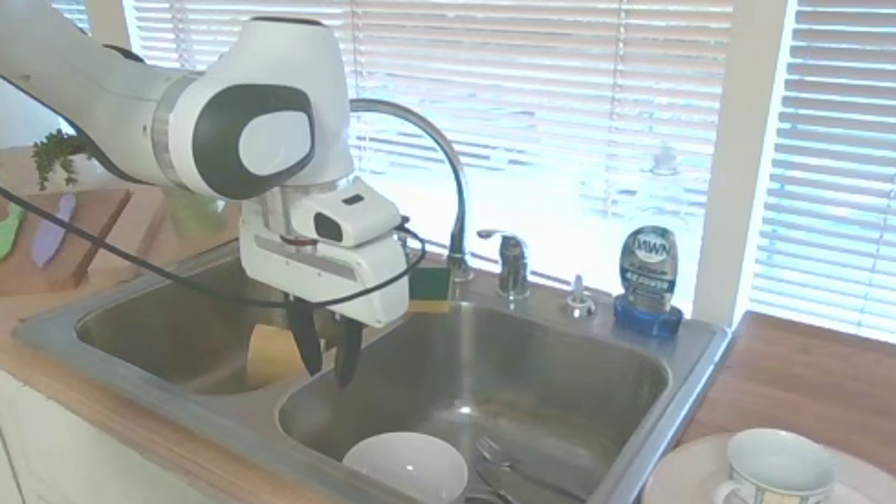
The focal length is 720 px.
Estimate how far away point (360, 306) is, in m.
0.639
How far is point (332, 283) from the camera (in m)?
0.654
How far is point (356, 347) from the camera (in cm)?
70.3
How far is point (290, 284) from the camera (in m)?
0.699
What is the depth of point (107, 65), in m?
0.551
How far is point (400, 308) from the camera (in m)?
0.641
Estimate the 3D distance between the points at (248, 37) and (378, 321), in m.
0.253
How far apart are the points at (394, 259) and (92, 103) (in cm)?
26.5
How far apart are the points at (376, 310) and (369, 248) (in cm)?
5.4
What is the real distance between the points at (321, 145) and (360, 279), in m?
0.117
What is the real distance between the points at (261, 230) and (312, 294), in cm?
8.3
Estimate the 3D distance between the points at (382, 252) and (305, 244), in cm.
7.6
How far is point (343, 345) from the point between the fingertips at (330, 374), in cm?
6.7
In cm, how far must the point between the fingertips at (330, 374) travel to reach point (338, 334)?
7.2
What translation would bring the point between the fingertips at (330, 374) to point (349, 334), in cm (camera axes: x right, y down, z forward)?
2.6, -4.5, -6.0
